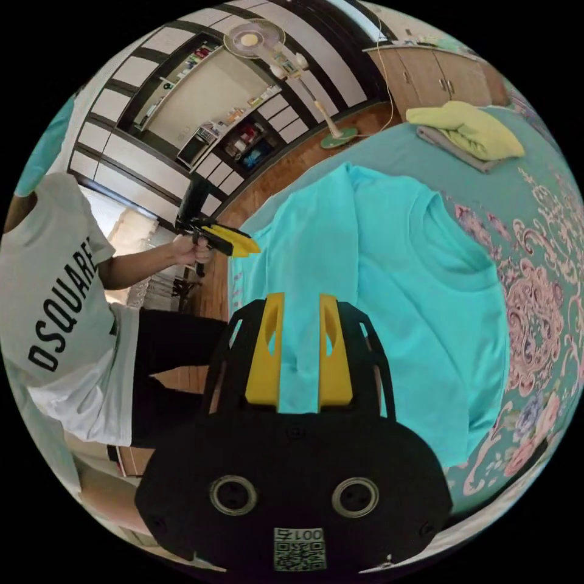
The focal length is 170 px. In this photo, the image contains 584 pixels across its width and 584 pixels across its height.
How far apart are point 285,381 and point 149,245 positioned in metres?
2.968

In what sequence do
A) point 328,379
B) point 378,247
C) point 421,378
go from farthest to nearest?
point 378,247
point 421,378
point 328,379

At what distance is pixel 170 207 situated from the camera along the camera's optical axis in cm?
220.5

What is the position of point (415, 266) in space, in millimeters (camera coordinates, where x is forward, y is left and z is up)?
(228, -191, 51)

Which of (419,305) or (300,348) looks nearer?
(419,305)

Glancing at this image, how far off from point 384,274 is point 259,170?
2.696 meters

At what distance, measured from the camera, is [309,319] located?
307 millimetres

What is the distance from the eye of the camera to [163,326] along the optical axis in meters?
0.356

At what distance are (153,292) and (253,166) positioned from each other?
2194mm

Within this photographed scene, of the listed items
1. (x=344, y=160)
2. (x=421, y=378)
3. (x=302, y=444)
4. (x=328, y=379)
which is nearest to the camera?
(x=302, y=444)

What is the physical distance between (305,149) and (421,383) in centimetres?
243.3

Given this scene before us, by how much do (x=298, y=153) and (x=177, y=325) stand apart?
7.644 feet

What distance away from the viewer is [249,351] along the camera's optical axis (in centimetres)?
7.7

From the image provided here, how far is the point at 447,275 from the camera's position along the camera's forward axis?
0.196 m

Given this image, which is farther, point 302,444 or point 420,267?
point 420,267

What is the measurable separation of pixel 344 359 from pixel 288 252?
12.61 inches

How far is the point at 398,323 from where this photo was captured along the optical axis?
22.4 centimetres

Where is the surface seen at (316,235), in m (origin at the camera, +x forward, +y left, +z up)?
(0.336, -0.044, 0.131)

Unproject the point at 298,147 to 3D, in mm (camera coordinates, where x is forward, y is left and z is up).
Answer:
(1759, -54, 2010)

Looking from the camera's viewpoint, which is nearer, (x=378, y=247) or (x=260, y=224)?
(x=378, y=247)

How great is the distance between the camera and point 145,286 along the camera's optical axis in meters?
1.429

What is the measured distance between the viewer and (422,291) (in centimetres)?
21.4

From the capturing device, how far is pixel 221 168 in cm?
193.0
